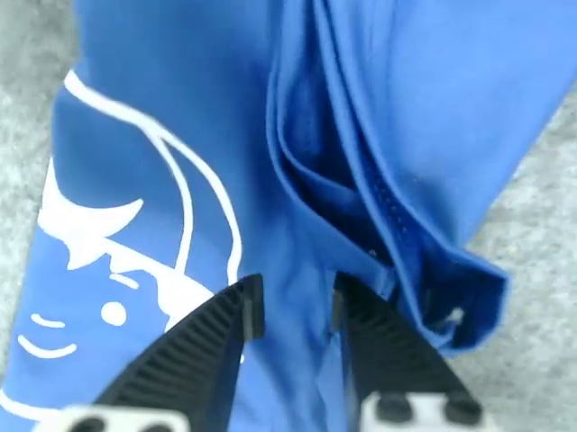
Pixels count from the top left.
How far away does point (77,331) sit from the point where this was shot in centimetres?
16.6 cm
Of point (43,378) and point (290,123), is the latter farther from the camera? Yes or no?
no
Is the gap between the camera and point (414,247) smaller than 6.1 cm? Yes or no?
no
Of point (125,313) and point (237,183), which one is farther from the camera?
point (125,313)
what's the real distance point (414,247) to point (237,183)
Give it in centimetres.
6.1 cm
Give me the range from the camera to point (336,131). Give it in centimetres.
12.1 cm
